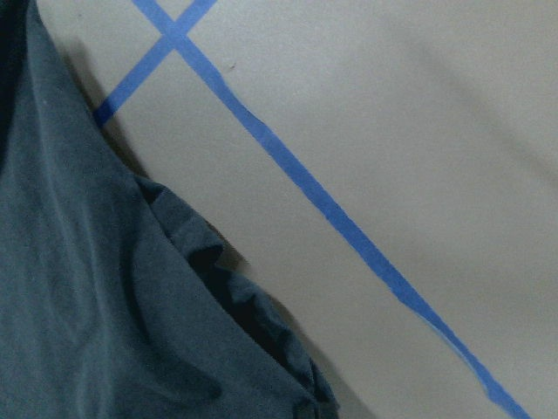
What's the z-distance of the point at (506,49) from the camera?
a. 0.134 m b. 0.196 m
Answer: b.
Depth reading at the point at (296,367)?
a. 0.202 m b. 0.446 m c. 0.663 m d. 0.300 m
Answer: a.
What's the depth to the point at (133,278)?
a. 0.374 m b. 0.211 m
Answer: b.
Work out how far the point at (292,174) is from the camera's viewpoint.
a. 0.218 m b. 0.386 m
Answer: a.
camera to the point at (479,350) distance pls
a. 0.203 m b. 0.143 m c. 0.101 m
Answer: a.
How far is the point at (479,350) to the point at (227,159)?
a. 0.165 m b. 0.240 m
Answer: a.
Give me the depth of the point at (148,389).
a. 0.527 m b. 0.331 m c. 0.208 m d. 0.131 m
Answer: c.
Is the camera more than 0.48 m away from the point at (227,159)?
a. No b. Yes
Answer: a.
